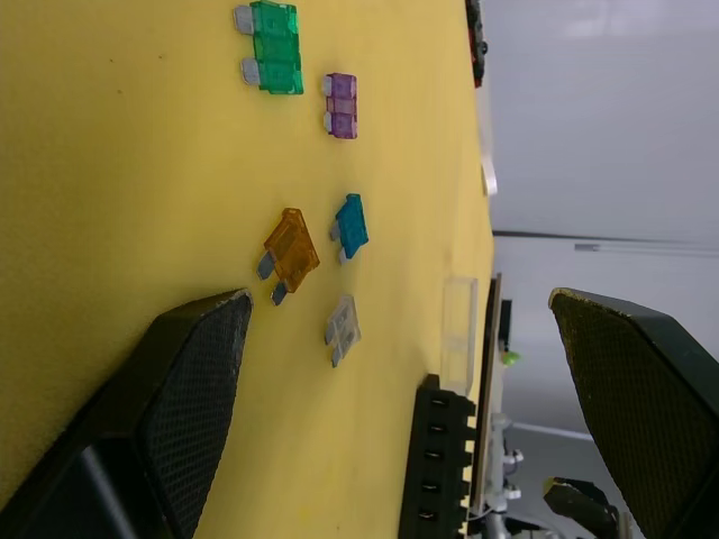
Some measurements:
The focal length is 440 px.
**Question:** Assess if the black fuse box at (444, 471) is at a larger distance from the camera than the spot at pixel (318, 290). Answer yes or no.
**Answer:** Yes.

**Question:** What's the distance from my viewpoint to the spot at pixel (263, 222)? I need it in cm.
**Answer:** 10.9 centimetres, roughly.

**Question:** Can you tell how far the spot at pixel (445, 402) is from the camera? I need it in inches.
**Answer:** Depth: 10.6 inches.

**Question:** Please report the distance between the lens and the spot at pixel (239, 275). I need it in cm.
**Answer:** Maybe 10.1 centimetres.

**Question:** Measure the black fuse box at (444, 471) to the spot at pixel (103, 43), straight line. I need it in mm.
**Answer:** 254 millimetres

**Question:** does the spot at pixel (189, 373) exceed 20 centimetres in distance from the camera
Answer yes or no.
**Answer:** No.

